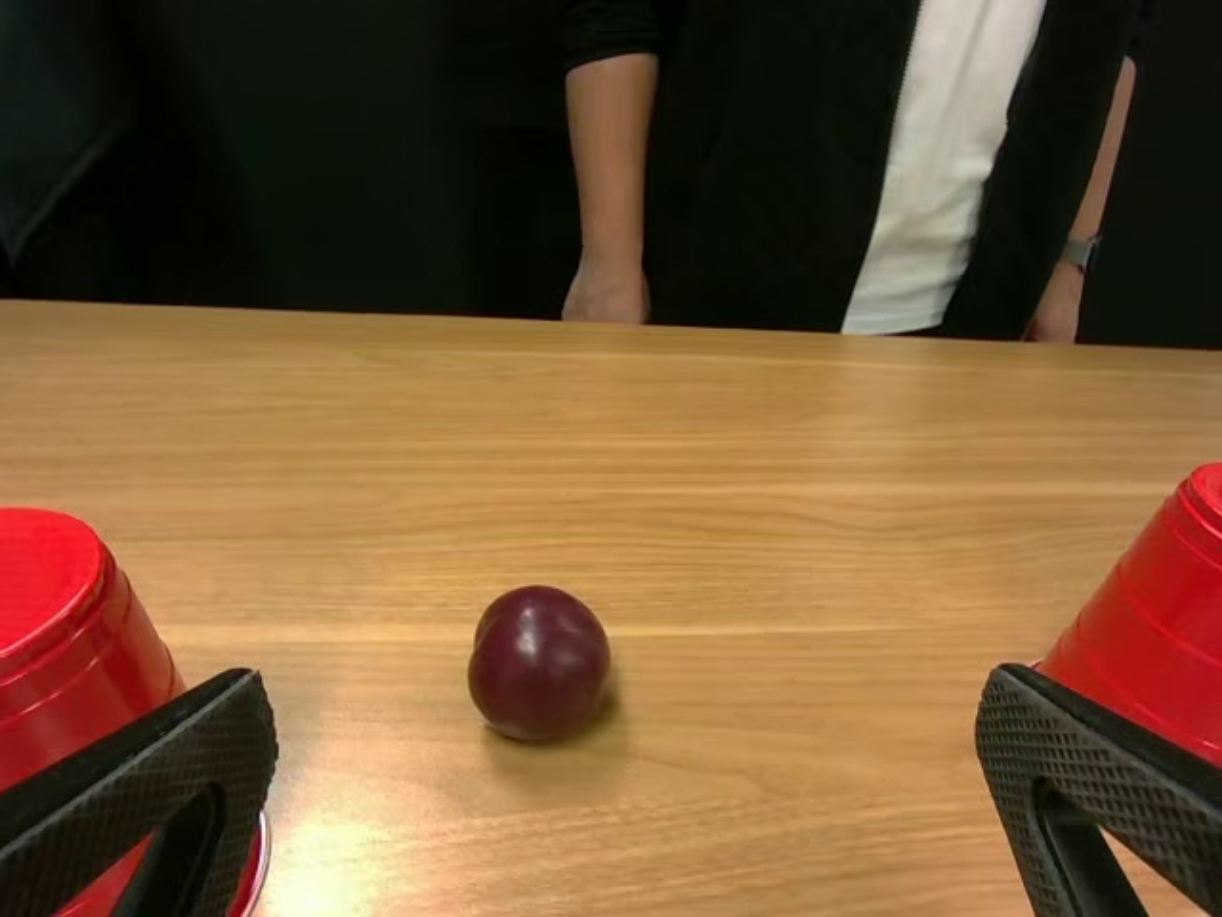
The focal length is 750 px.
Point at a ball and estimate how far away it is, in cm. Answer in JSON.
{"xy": [539, 661], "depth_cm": 25.0}
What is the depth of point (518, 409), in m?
0.48
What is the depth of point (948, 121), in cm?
61.9
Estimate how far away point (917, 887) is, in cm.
23.2
